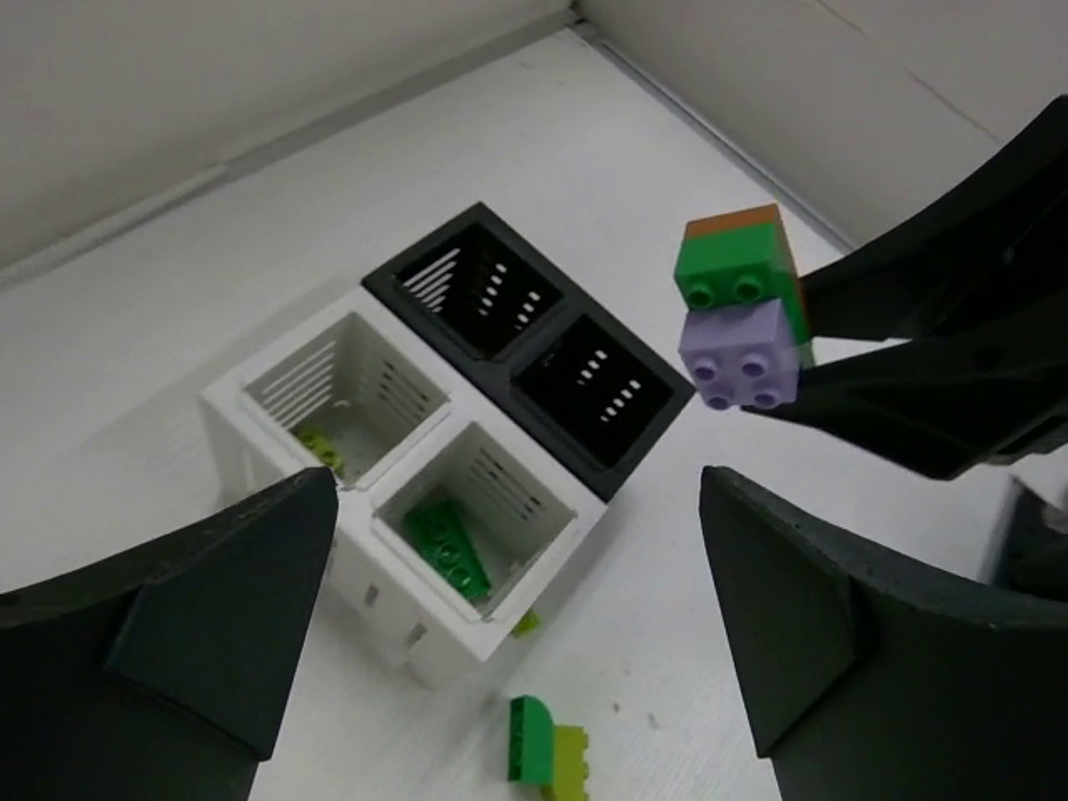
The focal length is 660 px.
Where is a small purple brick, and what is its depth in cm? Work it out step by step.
Position in the image: (736, 349)
Edge pixels: (686, 365), (795, 350)
Apparent size = sqrt((795 - 686)^2 + (365 - 350)^2) = 110 px
Real size: about 3.6 cm
Distance from the camera = focal length * real size / apparent size = 660 * 3.6 / 110 = 21.6 cm
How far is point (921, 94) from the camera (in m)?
0.68
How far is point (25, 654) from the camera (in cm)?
6.2
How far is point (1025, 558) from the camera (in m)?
0.58
